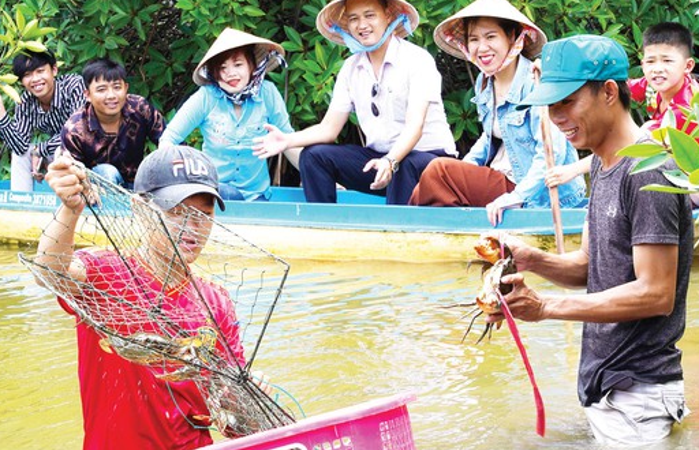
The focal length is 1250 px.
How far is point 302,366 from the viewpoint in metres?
5.35

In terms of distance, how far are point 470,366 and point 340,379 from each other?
0.54 meters

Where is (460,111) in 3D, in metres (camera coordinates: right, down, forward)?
(0.87, -0.90, 9.78)

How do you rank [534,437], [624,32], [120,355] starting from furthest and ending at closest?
[624,32]
[534,437]
[120,355]

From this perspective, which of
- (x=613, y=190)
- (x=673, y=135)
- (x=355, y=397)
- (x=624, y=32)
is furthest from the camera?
(x=624, y=32)

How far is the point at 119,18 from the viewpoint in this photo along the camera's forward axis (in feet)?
32.9

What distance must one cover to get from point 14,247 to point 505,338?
4944 mm

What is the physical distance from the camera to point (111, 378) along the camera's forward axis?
301cm

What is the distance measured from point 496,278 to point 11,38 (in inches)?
121

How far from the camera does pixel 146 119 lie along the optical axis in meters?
9.00

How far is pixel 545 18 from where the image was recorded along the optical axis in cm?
898

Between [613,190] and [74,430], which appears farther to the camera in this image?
[74,430]

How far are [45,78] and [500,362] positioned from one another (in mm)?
5259

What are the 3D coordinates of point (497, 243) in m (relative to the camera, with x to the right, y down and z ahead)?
(0.39, 0.05, 3.27)

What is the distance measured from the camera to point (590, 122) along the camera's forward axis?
11.1ft

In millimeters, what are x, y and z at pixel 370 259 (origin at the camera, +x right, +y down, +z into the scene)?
(128, 211, 7563)

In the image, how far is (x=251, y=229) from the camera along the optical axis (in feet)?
26.3

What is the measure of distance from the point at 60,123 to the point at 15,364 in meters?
4.20

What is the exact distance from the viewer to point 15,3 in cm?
1055

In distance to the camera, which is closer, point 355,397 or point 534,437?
point 534,437

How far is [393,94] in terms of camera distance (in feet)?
25.9

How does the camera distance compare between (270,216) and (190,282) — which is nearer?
(190,282)

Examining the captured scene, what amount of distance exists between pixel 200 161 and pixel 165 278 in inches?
13.0
